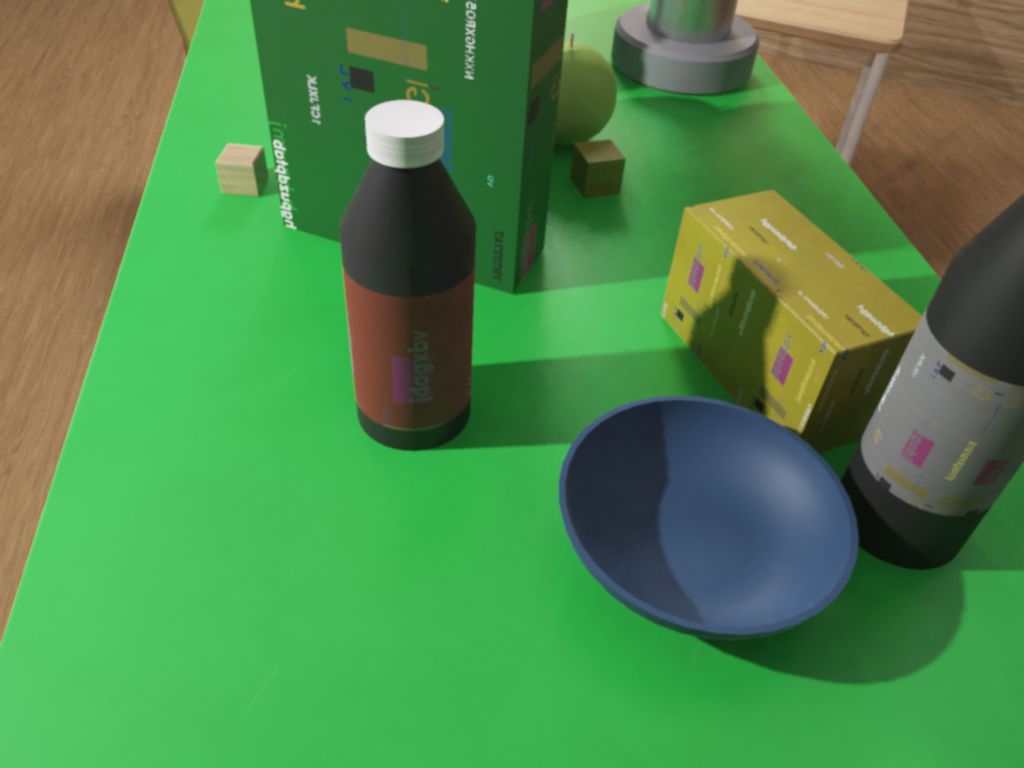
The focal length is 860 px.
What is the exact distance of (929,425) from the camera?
1.116ft

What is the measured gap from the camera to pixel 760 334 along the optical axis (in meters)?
0.426

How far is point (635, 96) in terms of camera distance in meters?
0.723

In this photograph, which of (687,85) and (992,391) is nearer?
(992,391)

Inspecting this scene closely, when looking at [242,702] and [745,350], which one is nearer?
[242,702]

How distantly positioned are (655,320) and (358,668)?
0.883ft

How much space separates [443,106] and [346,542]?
23.2 centimetres

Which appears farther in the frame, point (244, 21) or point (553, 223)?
point (244, 21)

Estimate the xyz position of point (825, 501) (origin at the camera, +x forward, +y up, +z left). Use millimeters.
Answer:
(384, -53, -140)

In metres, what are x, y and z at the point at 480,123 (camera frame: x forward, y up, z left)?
(0.451, 0.137, 0.017)

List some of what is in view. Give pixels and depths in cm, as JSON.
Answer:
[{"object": "bottle", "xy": [409, 284], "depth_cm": 35.2}, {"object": "block", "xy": [242, 170], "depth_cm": 56.6}]

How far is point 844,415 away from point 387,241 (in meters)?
0.238

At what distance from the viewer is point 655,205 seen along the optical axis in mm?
601

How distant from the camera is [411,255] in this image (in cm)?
34.5

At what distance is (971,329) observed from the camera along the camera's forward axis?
0.310 m

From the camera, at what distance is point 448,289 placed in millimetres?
362

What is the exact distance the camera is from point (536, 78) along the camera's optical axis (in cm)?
43.6
